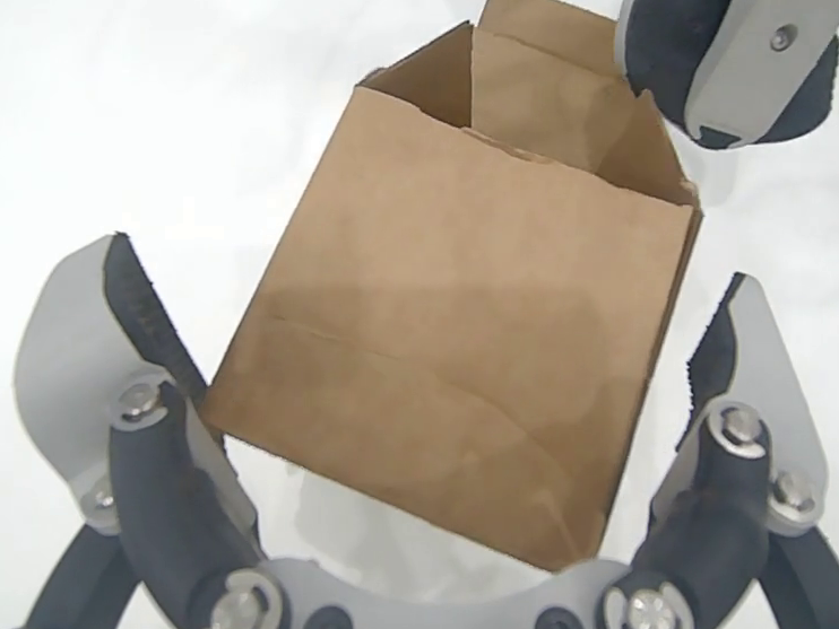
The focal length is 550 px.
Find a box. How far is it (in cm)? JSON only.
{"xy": [446, 341], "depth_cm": 9.8}
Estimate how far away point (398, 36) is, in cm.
21.9
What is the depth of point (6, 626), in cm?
15.3
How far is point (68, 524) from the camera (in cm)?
16.2
